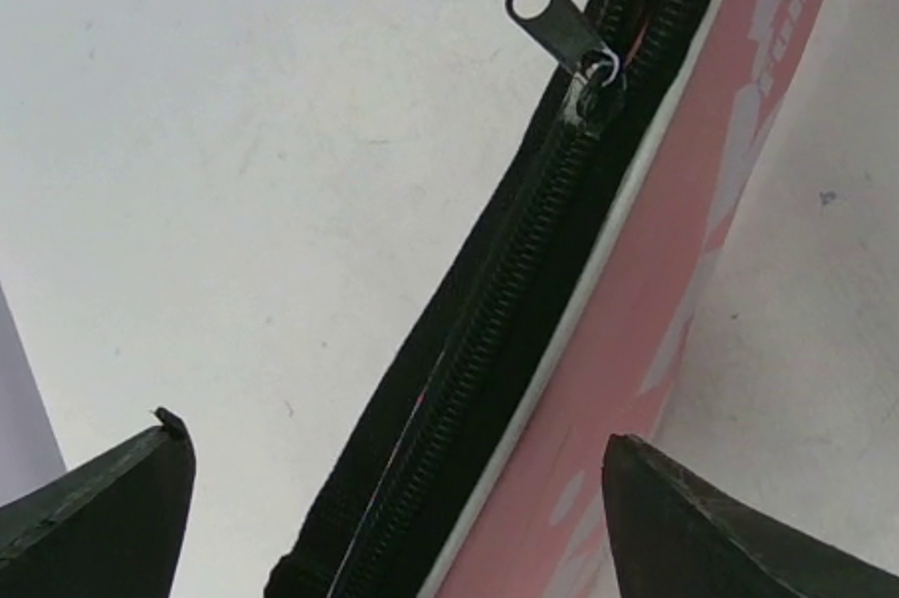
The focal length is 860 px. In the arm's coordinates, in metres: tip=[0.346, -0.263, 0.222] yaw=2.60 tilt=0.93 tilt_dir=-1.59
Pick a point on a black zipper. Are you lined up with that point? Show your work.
Black zipper: at (460, 404)
Going straight down, the gripper lands at: (726, 346)
Gap right in the image ≈ 0.015 m, ignoring height (the point only appears left of the landing spot because of the viewpoint)
Gap up in the image ≈ 0.009 m, ignoring height (the point only appears below the landing spot because of the viewpoint)
Image right, in the arm's axes = (cos(yaw), sin(yaw)) = (cos(2.60), sin(2.60)) = (-0.857, 0.516)
Image up, in the arm's axes = (-sin(yaw), cos(yaw)) = (-0.516, -0.857)
Move = gap right × image right + gap up × image up = 0.015 × (-0.857, 0.516) + 0.009 × (-0.516, -0.857) = (-0.017, 0.000) m
Goal = tip + move = (0.346, -0.263) + (-0.017, 0.000) = (0.329, -0.263) m
Length of the move = √((-0.017)² + 0.000²) = 0.017 m
Lined up (within 0.02 m)? 0.017 < 0.02, so yes
